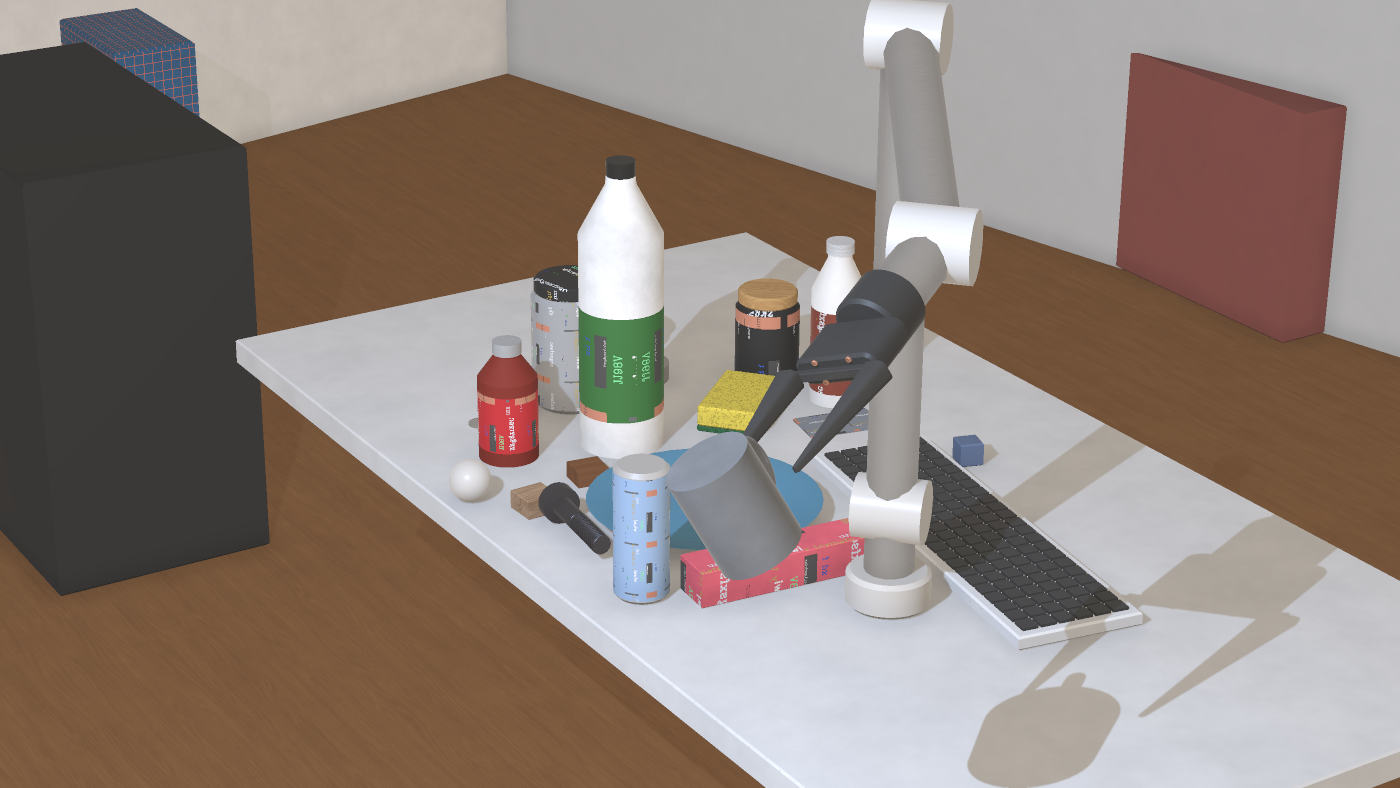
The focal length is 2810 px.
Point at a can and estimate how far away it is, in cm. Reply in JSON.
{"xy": [641, 529], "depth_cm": 258.2}
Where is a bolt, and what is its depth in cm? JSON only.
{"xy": [568, 512], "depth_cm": 273.8}
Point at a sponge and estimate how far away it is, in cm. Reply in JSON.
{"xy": [732, 402], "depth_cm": 298.3}
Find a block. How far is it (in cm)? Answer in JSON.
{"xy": [527, 500], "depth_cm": 277.7}
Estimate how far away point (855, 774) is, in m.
2.340
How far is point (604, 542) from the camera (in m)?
2.688
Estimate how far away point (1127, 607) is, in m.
2.584
